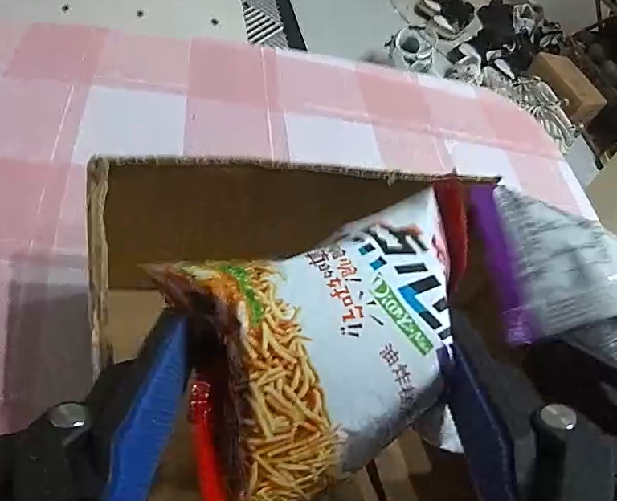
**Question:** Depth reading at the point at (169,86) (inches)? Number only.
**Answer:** 17.1

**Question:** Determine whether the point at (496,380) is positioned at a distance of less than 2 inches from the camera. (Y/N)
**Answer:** N

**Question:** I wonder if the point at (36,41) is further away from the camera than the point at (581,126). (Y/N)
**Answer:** N

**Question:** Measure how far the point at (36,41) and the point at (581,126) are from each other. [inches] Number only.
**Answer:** 82.7

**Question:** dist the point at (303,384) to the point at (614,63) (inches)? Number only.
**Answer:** 97.2

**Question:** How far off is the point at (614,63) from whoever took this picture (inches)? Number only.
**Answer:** 74.7

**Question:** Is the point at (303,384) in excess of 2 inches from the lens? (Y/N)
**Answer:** Y

